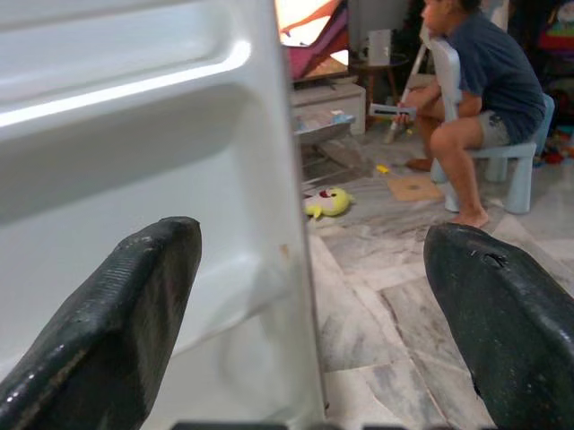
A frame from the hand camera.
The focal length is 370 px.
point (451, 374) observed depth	900 millimetres
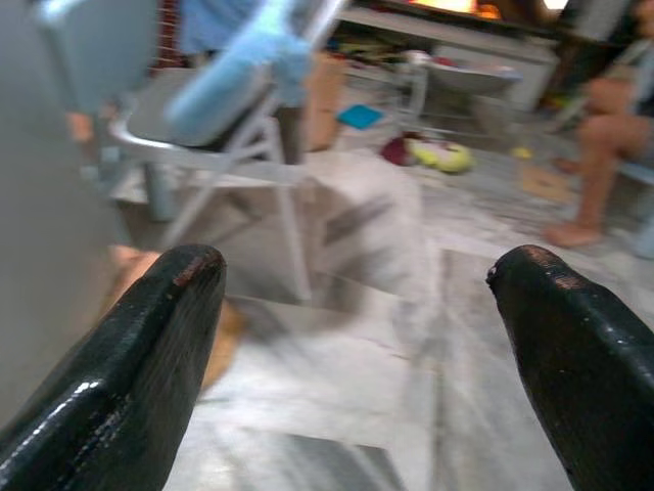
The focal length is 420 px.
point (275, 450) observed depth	795 millimetres
